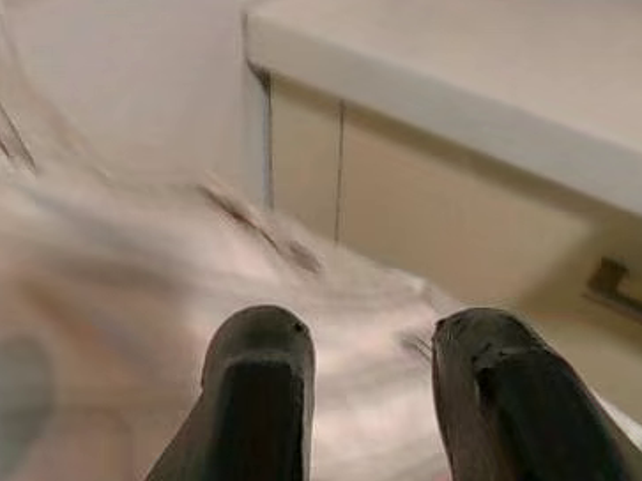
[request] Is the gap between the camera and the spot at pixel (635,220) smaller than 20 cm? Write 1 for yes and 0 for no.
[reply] 0
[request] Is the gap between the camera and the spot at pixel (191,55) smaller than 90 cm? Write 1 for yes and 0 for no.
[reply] 1
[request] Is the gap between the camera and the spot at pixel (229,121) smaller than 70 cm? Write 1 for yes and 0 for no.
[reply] 1
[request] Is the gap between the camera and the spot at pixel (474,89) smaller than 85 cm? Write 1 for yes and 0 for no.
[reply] 1
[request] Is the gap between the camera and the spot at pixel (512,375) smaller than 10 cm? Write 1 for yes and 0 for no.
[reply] 1
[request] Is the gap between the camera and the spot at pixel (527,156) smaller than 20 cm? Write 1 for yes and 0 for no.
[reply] 0
